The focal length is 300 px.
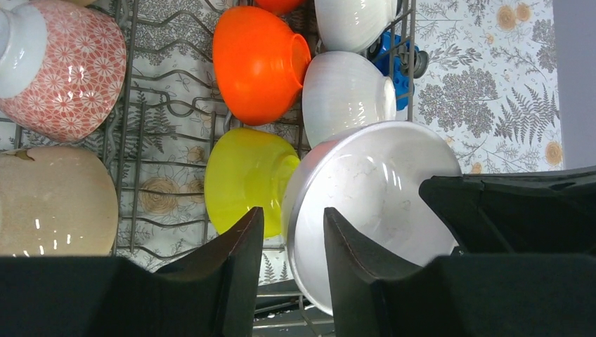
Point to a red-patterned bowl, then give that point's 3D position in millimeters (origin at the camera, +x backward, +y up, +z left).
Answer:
(63, 70), at (-209, 71, 165)

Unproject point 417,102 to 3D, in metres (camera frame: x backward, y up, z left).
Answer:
(-0.421, 0.097, -0.165)

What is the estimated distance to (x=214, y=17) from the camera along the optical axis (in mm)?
334

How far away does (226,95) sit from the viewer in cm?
26.0

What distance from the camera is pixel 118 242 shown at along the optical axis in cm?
30.1

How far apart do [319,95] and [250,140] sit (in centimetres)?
7.3

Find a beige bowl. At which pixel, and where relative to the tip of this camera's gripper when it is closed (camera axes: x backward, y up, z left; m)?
(53, 200), offset (-0.060, -0.001, 0.171)

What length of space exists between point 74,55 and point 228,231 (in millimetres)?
199

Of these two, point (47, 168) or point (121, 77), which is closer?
point (47, 168)

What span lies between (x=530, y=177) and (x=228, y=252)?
147 mm

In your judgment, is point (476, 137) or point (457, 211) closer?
point (457, 211)

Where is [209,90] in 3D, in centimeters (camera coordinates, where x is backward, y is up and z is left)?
(-33.1, 9.0, 9.9)

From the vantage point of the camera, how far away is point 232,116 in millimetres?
338

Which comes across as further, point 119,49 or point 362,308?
point 119,49

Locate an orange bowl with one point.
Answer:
(256, 63)

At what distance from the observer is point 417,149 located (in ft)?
0.566

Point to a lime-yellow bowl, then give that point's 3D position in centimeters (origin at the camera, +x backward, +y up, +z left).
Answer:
(242,180), at (-24.3, -0.7, 4.6)

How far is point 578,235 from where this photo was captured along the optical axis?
124 millimetres

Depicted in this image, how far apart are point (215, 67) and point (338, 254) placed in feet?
0.691

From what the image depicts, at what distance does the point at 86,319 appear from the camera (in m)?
0.029

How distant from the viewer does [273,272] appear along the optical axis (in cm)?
35.1
